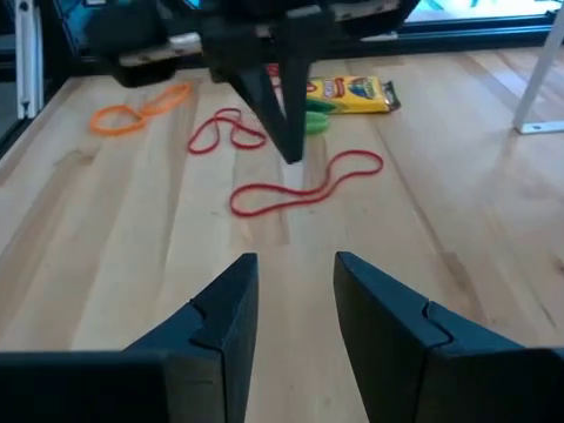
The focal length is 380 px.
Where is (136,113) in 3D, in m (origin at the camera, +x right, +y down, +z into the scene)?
(-0.162, -0.109, 0.419)

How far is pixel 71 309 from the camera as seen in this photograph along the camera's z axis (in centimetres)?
23.5

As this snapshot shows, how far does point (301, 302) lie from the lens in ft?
0.774

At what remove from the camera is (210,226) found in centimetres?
28.6

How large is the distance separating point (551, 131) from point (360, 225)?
230mm

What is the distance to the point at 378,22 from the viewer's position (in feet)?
0.807

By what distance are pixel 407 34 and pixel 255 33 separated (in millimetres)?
399

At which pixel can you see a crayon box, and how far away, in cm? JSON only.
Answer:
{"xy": [349, 91], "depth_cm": 41.8}

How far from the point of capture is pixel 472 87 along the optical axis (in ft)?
1.444

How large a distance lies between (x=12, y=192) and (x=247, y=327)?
1.098 ft

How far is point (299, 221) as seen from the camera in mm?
288

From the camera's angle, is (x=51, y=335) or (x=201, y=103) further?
(x=201, y=103)

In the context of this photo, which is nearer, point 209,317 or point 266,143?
point 209,317

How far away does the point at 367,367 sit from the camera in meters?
0.084

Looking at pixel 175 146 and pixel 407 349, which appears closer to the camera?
pixel 407 349

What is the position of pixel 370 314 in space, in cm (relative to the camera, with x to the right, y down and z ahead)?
(1.8, 2.1, 8.1)

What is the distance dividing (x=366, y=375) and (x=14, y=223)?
1.023ft

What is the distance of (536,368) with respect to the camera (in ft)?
0.133
